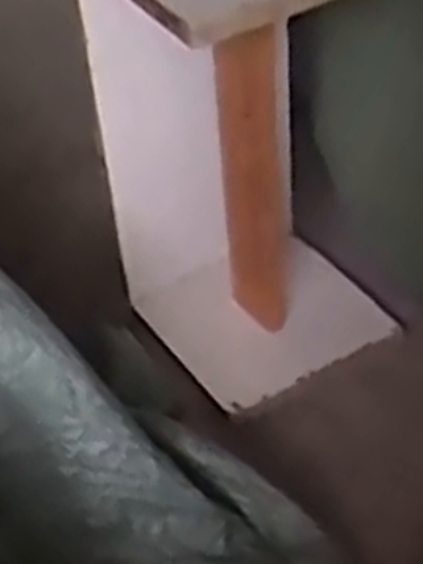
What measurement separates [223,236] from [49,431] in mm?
318

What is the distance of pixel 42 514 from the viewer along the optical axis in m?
0.84

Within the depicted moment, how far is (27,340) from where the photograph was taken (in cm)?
80.3

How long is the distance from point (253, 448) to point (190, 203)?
0.24m

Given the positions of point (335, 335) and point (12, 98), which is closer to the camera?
point (335, 335)

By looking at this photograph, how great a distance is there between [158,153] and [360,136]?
0.20 m

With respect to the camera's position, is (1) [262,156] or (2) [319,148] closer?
(1) [262,156]

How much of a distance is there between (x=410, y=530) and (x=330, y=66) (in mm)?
441

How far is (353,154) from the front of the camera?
1072mm

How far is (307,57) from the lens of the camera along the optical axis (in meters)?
1.05

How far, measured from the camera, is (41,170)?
163.7cm

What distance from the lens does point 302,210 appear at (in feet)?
3.85

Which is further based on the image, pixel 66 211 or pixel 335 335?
pixel 66 211

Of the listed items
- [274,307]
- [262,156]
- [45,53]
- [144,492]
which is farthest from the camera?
[45,53]

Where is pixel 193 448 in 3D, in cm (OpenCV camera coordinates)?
(-1.6, 14.3, 89.8)

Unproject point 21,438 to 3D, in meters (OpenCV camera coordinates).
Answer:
(-0.151, 0.123, 0.827)

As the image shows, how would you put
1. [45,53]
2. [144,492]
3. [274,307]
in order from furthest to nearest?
1. [45,53]
2. [274,307]
3. [144,492]

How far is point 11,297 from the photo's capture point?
810 mm

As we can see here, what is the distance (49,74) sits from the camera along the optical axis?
151.9cm

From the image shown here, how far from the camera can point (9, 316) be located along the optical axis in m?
0.80

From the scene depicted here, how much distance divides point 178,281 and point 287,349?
136mm

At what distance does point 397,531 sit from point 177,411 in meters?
0.24

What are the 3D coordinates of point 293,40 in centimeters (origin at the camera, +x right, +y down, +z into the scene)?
(7.7, -22.7, 105.6)
